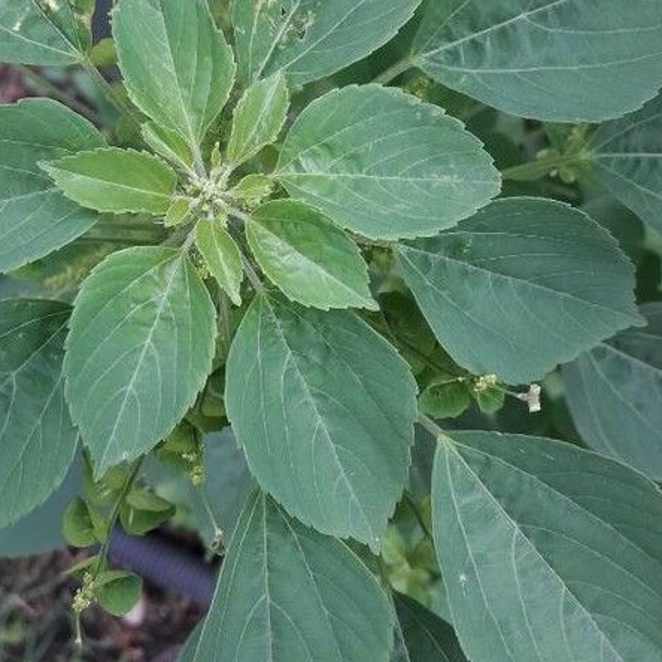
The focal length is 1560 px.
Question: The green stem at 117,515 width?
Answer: 2 millimetres

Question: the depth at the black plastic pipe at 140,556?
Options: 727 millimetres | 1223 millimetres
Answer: 727 millimetres

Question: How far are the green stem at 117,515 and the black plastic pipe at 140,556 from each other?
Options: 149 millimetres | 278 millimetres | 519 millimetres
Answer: 278 millimetres

